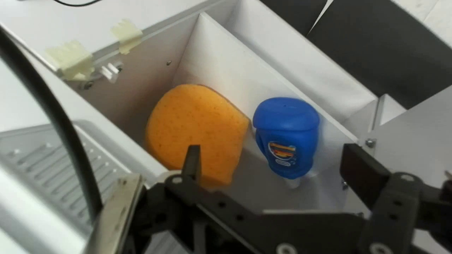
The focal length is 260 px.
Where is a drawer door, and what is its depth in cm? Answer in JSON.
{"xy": [420, 137], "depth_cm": 19.9}
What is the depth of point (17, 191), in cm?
11.9
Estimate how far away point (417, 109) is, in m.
0.23
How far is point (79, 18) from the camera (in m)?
0.20
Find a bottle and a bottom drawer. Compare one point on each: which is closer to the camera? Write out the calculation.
Bottle: at (287, 141), depth: about 26.2 cm
Bottom drawer: at (215, 67), depth: about 32.6 cm
Compare the depths: 26.2 < 32.6
Closer: bottle
